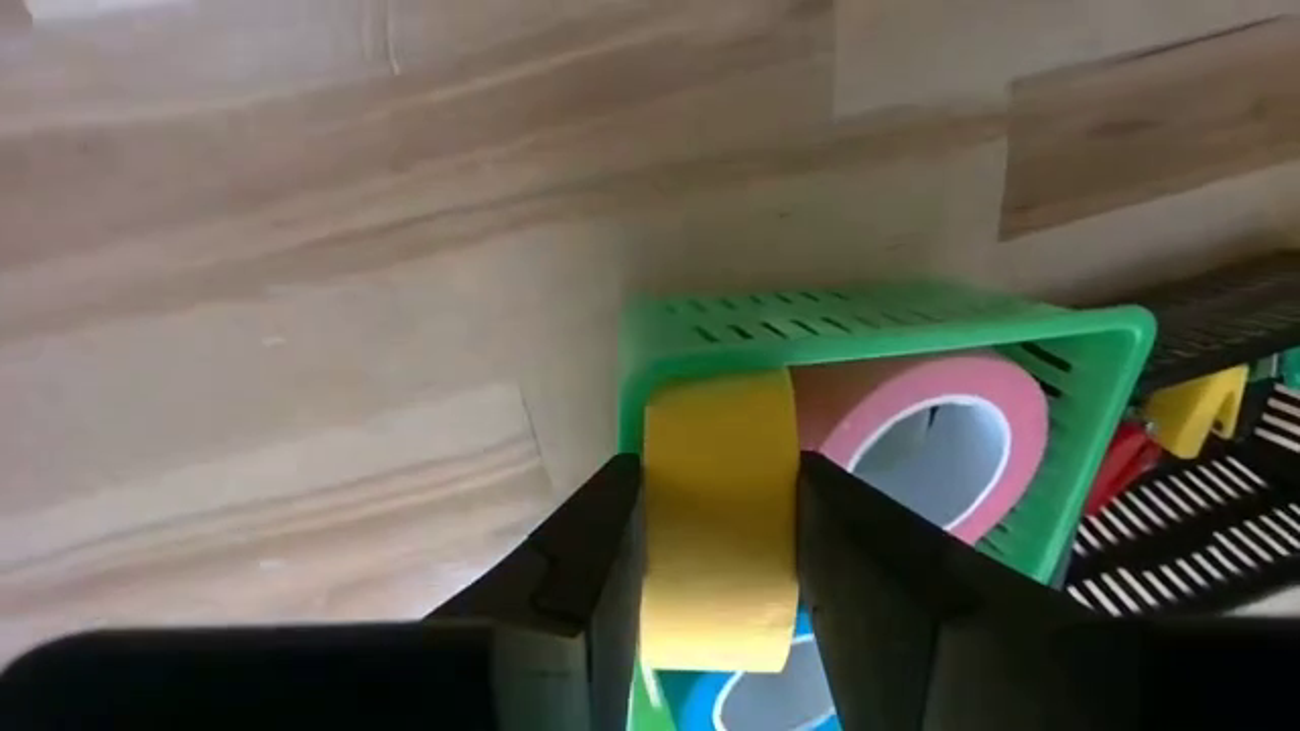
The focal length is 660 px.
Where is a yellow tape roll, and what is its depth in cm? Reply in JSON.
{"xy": [720, 591], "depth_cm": 9.7}
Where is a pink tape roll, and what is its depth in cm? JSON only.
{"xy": [963, 425], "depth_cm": 14.7}
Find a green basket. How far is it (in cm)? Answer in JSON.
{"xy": [963, 321], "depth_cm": 12.3}
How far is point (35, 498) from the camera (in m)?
0.140
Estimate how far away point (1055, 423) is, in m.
0.148
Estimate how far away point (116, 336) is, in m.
0.129
